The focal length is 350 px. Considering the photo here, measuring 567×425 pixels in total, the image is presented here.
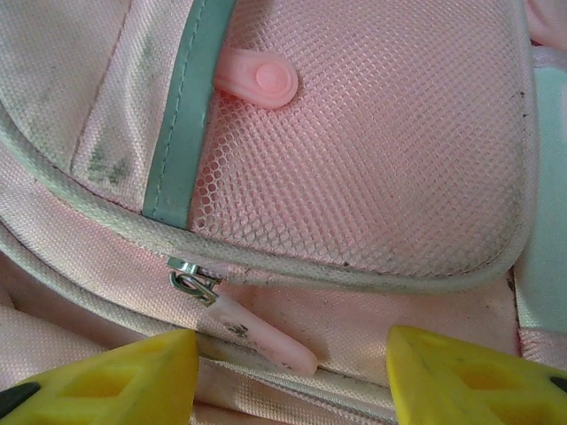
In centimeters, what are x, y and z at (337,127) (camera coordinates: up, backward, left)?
(2.4, -9.4, -1.4)

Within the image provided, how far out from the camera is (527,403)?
0.186ft

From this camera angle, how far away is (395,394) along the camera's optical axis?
0.087 metres

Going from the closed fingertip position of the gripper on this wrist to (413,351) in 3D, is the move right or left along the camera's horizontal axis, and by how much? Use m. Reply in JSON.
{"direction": "right", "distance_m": 0.026}

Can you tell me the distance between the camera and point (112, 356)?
7.4 centimetres

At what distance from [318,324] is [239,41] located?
0.079 m

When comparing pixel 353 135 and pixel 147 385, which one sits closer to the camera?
pixel 147 385

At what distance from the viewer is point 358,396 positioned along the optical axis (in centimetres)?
9.4

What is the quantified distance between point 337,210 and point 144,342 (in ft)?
0.184

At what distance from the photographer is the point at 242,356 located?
0.302ft

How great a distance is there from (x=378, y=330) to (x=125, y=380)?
0.208ft

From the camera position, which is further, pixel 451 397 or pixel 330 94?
pixel 330 94

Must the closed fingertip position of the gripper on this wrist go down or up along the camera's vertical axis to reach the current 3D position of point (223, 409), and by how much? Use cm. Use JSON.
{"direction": "down", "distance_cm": 2.2}

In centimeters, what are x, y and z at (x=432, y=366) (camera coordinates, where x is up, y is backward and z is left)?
(-2.9, -6.7, -2.9)

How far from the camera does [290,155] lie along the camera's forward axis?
0.090 m

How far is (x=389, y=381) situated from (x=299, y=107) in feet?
0.252

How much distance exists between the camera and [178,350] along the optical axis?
0.080 m

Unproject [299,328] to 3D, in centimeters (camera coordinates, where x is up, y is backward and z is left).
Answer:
(-3.0, -9.4, -0.4)

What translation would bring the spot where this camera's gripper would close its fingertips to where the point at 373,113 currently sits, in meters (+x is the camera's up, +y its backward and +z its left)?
(0.063, -0.005, -0.023)

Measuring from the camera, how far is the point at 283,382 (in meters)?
0.094

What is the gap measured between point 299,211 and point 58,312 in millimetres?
78

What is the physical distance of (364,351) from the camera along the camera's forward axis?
0.306 feet

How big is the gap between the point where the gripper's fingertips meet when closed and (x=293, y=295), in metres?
0.013

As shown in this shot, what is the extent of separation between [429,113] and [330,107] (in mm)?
31

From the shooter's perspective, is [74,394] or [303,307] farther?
[303,307]
